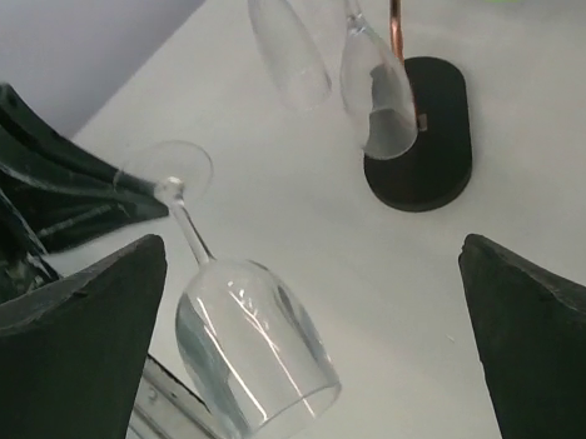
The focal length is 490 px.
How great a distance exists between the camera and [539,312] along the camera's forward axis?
3.82 inches

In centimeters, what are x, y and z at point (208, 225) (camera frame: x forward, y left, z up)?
(60.8, 10.3, -0.7)

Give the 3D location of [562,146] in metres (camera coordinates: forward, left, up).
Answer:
(0.502, -0.289, 0.077)

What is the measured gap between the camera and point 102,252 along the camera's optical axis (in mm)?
644

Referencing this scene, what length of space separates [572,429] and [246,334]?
179 millimetres

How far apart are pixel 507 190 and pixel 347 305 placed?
0.206 metres

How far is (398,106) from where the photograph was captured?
0.369 m

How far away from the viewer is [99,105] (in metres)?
0.874

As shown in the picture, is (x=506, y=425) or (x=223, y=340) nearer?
(x=506, y=425)

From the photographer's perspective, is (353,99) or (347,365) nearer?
(353,99)

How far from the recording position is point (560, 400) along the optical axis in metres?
0.090

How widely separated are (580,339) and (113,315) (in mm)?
95

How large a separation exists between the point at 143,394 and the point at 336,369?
0.683 feet

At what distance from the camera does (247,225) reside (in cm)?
58.9

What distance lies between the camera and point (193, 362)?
0.260 m

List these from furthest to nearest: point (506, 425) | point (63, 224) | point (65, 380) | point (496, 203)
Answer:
point (496, 203), point (63, 224), point (506, 425), point (65, 380)

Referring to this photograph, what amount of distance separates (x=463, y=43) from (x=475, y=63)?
0.135ft

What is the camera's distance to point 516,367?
10.9 centimetres

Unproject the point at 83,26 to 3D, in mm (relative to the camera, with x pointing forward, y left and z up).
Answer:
(796, 344, 316)

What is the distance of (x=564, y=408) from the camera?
8.9 cm

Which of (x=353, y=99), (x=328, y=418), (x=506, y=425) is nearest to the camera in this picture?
(x=506, y=425)

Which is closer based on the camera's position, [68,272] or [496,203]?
[496,203]

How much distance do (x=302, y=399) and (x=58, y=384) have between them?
0.167 meters
